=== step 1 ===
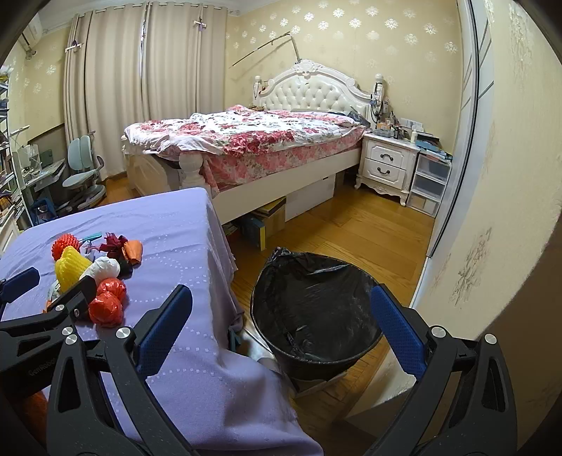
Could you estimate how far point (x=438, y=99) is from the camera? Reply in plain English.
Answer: The camera is separated from point (x=438, y=99) by 1.40 m.
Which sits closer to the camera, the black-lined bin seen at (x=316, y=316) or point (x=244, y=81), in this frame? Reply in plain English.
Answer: Comparing the black-lined bin seen at (x=316, y=316) with point (x=244, y=81), the nearer to the camera is the black-lined bin seen at (x=316, y=316).
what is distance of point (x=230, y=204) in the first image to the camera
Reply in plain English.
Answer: In camera coordinates, point (x=230, y=204) in the first image has a depth of 0.98 m.
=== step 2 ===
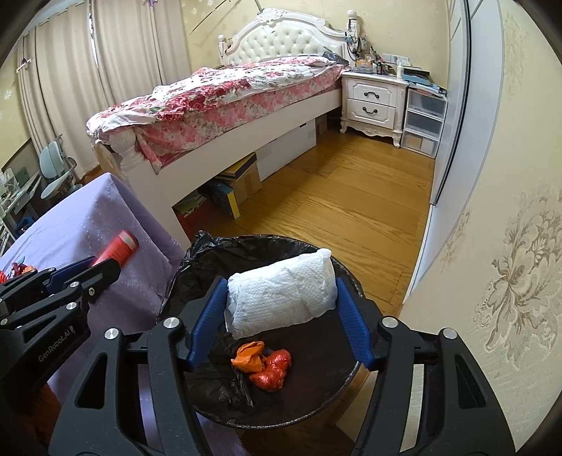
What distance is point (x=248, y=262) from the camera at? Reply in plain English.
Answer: Measured from the camera, point (x=248, y=262) is 0.33 m away.
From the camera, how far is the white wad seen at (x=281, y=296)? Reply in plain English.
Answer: Judging by eye, the white wad seen at (x=281, y=296) is 0.10 m from the camera.
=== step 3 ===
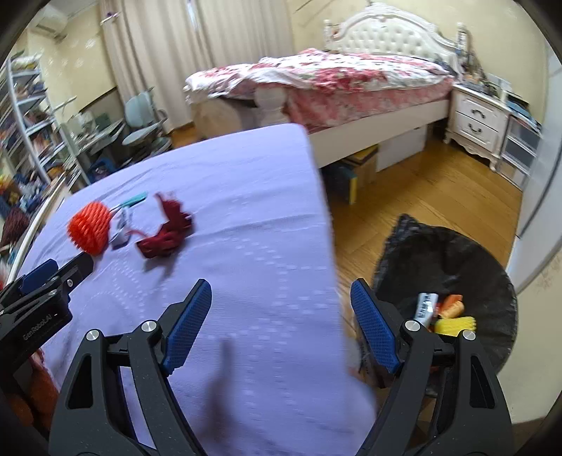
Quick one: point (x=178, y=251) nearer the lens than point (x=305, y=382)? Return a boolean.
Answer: false
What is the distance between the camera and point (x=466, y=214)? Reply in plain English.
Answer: The estimated depth of point (x=466, y=214) from the camera is 0.85 m.
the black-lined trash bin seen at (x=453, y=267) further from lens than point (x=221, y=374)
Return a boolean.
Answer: true
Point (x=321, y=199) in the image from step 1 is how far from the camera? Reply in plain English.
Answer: Looking through the camera, point (x=321, y=199) in the image from step 1 is about 1.68 m away.
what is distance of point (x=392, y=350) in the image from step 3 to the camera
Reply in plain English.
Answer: Point (x=392, y=350) in the image from step 3 sits 0.06 m from the camera.
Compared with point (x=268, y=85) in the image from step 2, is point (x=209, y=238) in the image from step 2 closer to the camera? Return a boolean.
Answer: true
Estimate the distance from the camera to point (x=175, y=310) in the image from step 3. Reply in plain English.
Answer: Point (x=175, y=310) in the image from step 3 appears at a camera distance of 0.08 m.
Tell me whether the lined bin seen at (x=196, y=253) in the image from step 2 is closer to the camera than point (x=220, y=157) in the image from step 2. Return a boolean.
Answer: true
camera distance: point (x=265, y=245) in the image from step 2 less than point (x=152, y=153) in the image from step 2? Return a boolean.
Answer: true
